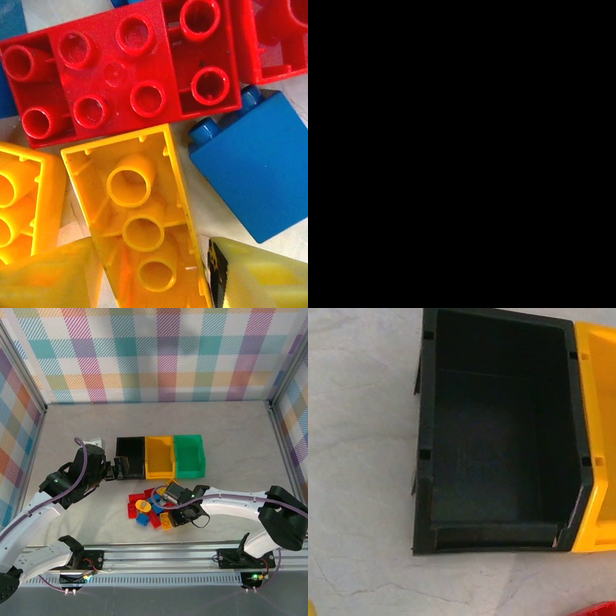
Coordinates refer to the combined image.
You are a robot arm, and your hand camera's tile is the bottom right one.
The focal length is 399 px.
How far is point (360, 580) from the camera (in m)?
0.286
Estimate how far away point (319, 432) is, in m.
0.312
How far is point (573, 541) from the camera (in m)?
0.305
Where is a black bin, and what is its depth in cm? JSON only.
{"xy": [489, 438], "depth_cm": 35.2}
